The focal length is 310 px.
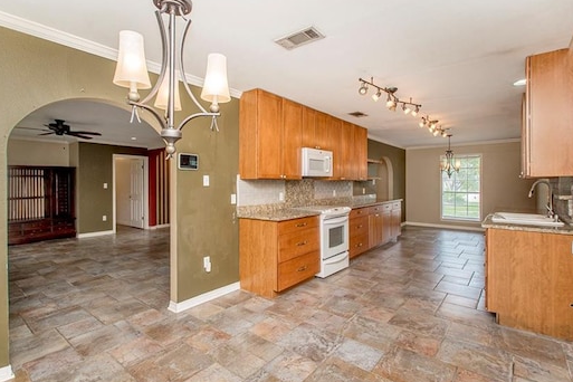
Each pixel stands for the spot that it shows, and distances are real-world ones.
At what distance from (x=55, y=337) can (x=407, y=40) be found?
3816mm

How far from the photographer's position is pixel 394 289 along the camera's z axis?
380 cm

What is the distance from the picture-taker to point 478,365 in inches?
88.3

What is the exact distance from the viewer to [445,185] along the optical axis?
30.1 ft

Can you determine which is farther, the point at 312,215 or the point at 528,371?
the point at 312,215

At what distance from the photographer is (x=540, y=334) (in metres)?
2.70

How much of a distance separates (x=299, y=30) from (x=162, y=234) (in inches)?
270

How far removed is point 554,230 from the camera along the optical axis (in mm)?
2674

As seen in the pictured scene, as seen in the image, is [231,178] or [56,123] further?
[56,123]

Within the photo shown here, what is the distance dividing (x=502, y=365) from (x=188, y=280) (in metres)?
2.75

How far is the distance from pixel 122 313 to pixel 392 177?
772 cm

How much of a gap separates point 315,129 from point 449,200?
20.7ft

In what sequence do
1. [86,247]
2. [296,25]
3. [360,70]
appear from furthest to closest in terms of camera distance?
[86,247], [360,70], [296,25]

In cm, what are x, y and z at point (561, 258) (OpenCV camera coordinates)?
(225, 55, 263)

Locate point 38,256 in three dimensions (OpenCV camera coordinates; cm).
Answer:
(-444, 117, 525)

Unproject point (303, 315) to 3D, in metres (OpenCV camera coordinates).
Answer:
(0.16, 1.23, 3.03)

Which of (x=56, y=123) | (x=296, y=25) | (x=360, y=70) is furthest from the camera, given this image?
(x=56, y=123)

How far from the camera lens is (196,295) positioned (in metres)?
3.26

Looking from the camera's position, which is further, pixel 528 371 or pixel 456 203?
pixel 456 203

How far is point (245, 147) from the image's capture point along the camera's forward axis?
12.2 feet

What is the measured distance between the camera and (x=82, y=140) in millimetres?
7161

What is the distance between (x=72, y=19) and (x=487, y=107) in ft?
17.0

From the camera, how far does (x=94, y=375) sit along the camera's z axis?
203cm
